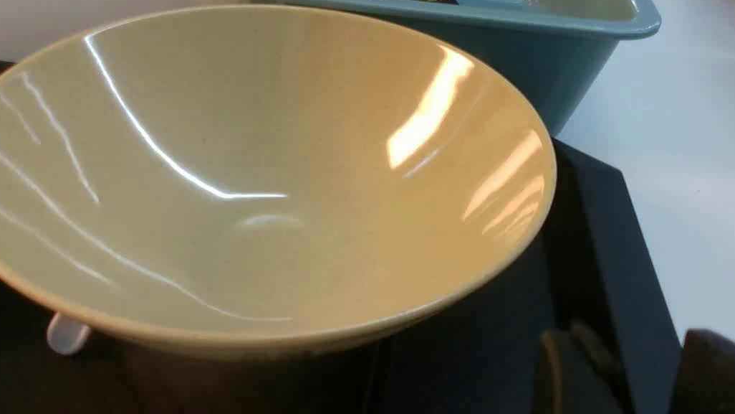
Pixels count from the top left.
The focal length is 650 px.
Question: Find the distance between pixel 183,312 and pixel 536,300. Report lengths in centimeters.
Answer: Approximately 15.4 centimeters.

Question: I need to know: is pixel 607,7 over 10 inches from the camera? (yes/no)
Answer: yes

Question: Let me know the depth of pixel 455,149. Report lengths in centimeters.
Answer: Estimated at 29.1 centimeters.

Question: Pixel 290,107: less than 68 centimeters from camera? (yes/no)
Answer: yes

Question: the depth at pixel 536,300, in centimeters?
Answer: It's roughly 29.4 centimeters from the lens.

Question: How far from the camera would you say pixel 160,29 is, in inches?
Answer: Roughly 11.9 inches.

